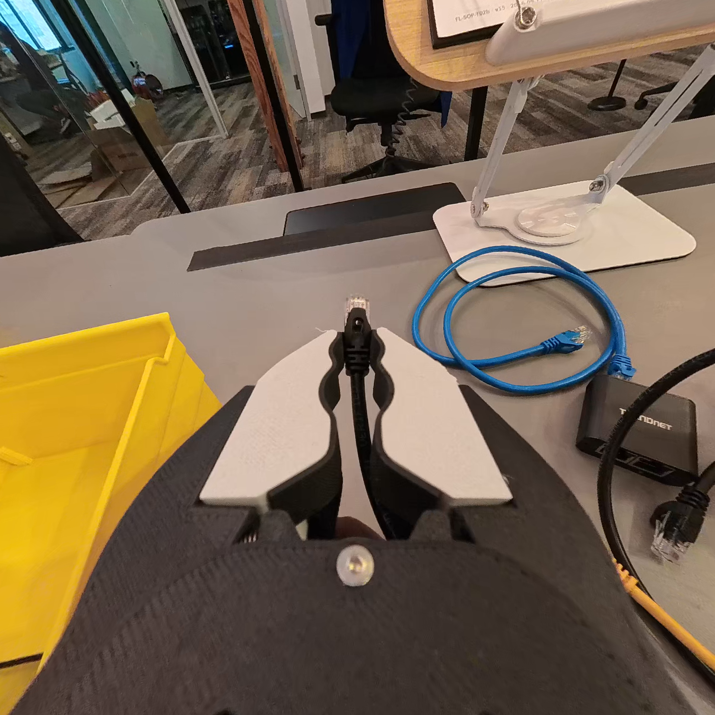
Operator: ok so the office chair at [379, 100] and the yellow bin at [77, 425], which one is further away from the camera in this shot
Reply in plain English.
Robot: Between the office chair at [379, 100] and the yellow bin at [77, 425], the greater distance from the camera belongs to the office chair.
Operator: Is the gap between the camera and the spot at [646, 16] smaller than 40 cm? Reply YES or NO.
Robot: YES.
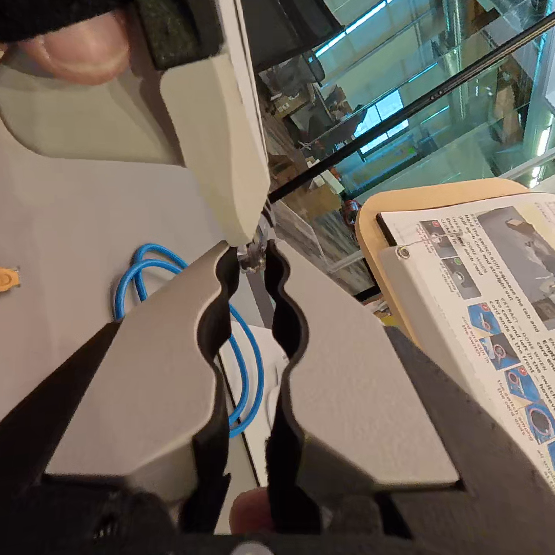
Operator: ok so the spot at [153, 204] and the spot at [335, 344], which one is further away from the camera in this shot
Reply in plain English.
Robot: Between the spot at [153, 204] and the spot at [335, 344], the greater distance from the camera belongs to the spot at [153, 204].
Operator: Is the gap between the camera and the spot at [445, 230] smaller than 60 cm? Reply YES or NO.
Robot: YES.
